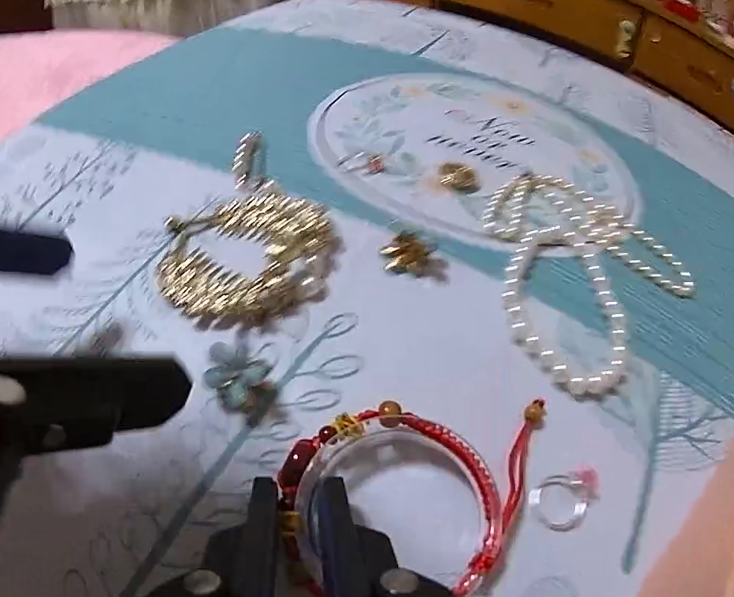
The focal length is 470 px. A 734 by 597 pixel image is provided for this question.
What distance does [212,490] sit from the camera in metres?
0.123

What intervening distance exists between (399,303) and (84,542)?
0.137m

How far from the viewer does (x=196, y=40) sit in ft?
1.306

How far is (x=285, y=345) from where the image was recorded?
0.160 meters

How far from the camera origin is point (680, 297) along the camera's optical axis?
196 millimetres

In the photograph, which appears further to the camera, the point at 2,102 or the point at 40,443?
the point at 2,102

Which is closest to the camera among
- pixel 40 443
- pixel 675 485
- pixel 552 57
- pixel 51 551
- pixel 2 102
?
pixel 40 443

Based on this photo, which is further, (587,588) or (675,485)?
(675,485)

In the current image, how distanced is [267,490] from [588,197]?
0.227 m

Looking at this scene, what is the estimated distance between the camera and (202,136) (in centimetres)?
25.5

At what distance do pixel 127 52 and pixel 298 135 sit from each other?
740mm

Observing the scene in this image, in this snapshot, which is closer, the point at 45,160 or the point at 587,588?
the point at 587,588

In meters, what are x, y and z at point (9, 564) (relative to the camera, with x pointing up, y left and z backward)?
(-0.081, 0.111, -0.096)

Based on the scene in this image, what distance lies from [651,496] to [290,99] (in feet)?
0.964

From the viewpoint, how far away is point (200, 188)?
0.219m

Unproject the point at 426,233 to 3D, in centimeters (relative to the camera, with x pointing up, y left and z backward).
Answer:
(2.9, -2.6, -20.3)

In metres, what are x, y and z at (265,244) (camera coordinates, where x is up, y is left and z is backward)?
(0.023, 0.042, -0.192)

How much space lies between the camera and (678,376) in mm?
165

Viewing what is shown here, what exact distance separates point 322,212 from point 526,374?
0.353 ft

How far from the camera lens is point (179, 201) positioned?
0.695ft

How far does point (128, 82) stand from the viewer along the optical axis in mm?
328

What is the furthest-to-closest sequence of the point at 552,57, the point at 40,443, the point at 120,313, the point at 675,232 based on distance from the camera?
the point at 552,57 > the point at 675,232 > the point at 120,313 > the point at 40,443

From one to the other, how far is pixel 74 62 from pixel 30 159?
0.720 meters
